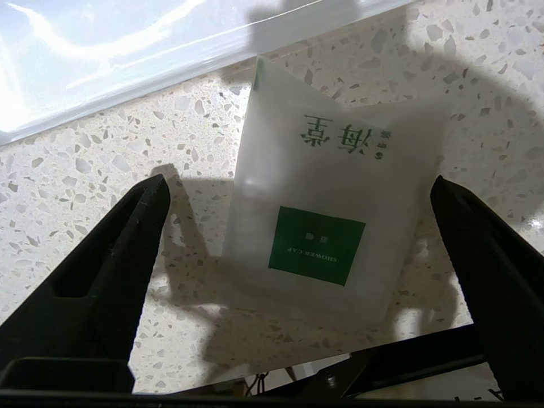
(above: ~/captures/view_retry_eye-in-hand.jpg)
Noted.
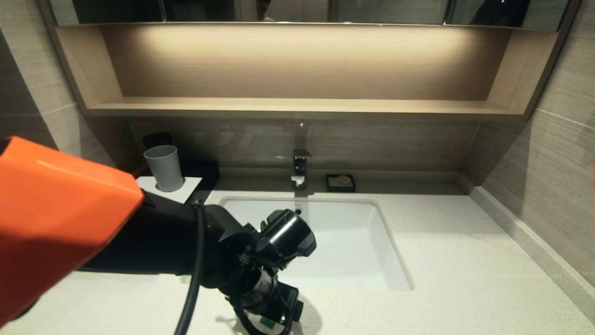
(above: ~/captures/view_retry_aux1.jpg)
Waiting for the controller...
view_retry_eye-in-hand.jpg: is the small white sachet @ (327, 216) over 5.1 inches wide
No.
